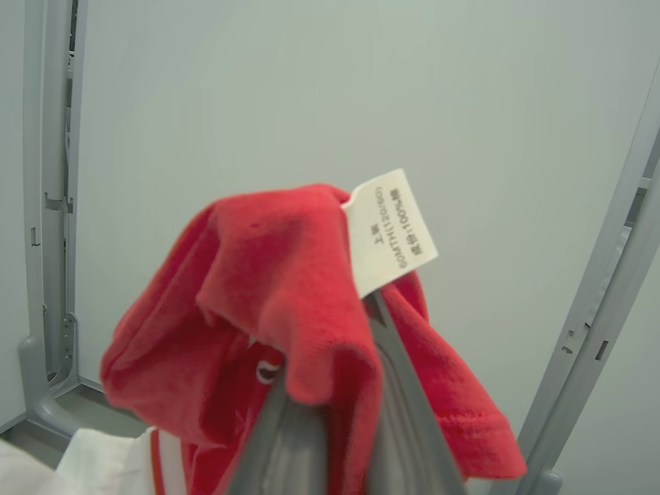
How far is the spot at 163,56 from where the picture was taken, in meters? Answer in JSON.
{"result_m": 0.640}
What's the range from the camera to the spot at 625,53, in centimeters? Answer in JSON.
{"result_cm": 48.8}
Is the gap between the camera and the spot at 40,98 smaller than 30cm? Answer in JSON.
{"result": false}
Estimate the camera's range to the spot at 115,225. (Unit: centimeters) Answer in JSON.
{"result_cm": 70.9}
